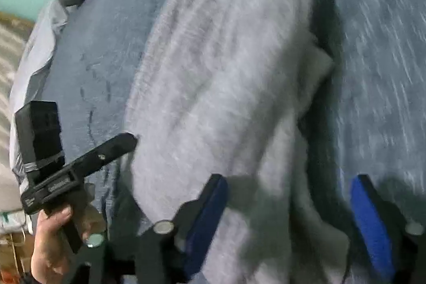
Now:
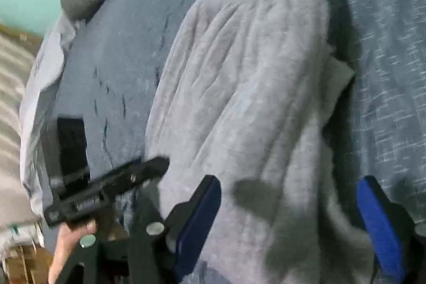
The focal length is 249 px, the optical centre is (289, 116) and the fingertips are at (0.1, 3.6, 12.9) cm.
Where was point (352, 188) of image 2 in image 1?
[328, 182]
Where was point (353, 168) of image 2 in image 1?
[328, 161]
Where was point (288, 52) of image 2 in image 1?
[268, 40]
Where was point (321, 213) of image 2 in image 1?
[293, 207]
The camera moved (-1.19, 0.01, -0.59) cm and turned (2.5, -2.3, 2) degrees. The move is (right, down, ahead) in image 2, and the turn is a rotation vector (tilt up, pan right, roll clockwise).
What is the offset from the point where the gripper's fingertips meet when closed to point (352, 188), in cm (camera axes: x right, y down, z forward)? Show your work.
In image 1: (328, 182)
Lens distortion: too large to triangulate
Estimated depth ≈ 18.7 cm
Right of the camera ≈ 5.0 cm
Down from the camera ≈ 5.7 cm
From the fingertips = (right, down, depth) - fingertips = (5.0, 5.7, 18.7) - (0.1, 3.6, 12.9) = (4.9, 2.1, 5.8) cm
Between the fingers? no
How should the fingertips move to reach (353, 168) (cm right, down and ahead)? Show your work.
In image 1: (328, 161)
Lens distortion: too large to triangulate
Estimated depth ≈ 19.1 cm
Right of the camera ≈ 5.1 cm
Down from the camera ≈ 4.2 cm
From the fingertips = (right, down, depth) - fingertips = (5.1, 4.2, 19.1) - (0.1, 3.6, 12.9) = (5.0, 0.6, 6.2) cm
Between the fingers? no
